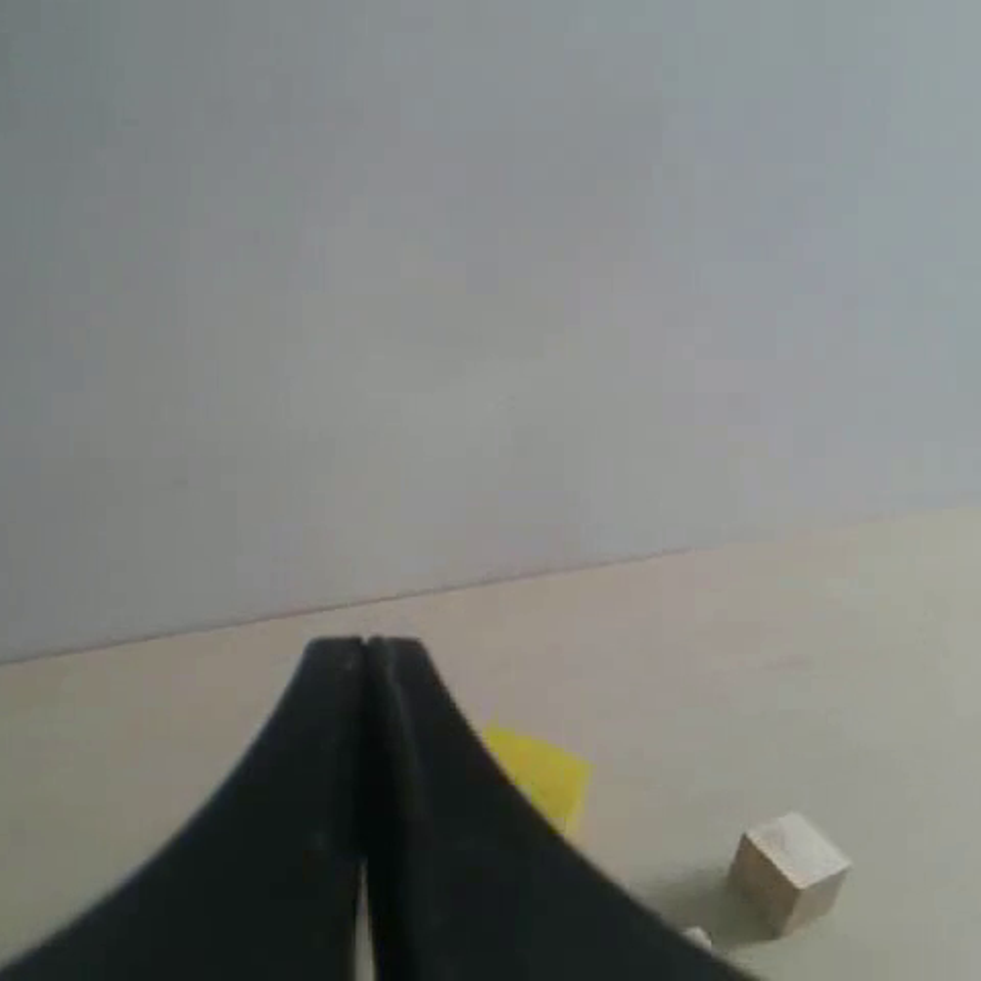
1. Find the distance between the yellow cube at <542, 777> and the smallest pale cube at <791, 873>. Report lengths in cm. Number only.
13
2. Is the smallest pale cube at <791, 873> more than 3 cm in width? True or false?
True
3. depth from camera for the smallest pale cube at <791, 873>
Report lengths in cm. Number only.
52
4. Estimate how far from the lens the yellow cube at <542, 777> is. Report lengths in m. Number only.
0.54
